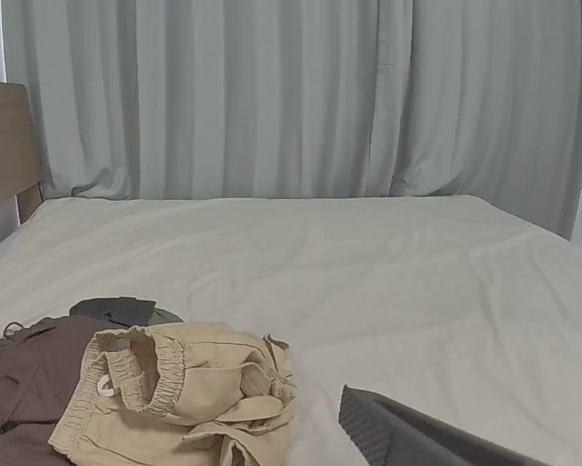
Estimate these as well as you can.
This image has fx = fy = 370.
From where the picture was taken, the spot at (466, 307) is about 779 millimetres away.
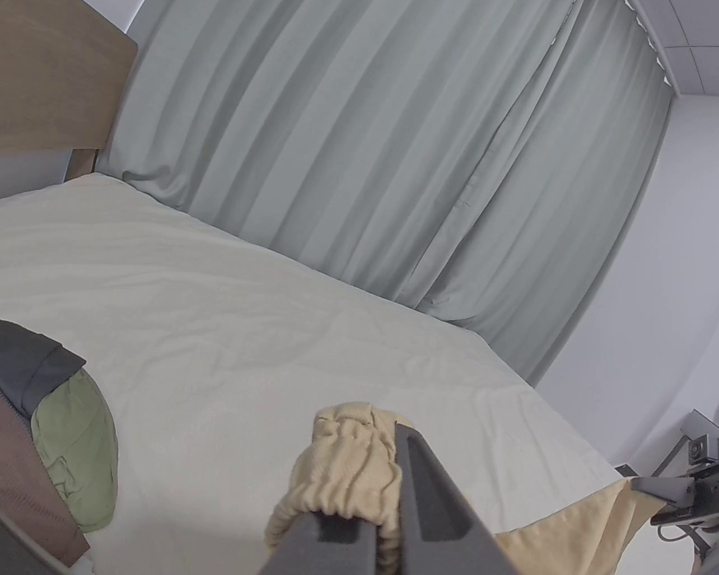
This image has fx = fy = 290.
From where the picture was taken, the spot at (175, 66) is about 731 millimetres away.
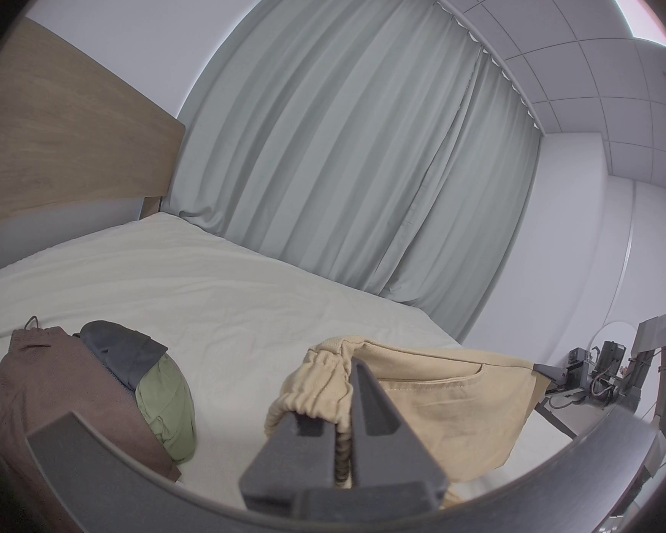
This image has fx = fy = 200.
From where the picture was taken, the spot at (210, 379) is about 293 millimetres away.
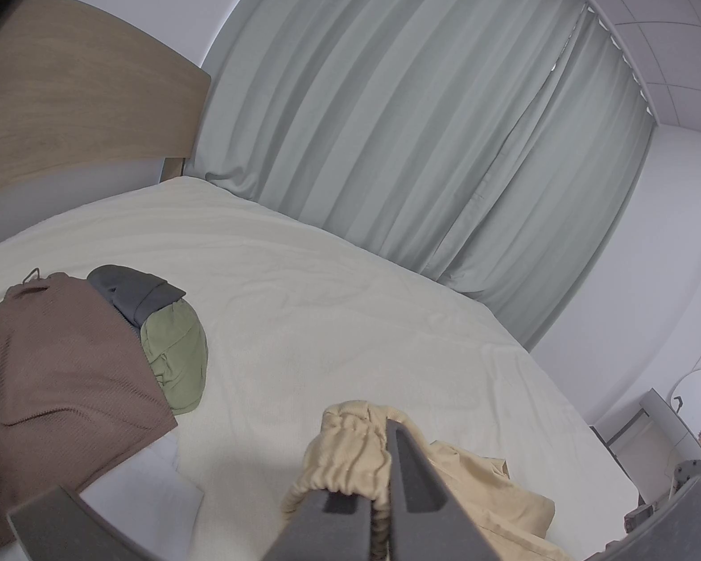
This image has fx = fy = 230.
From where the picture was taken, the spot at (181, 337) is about 245 millimetres away.
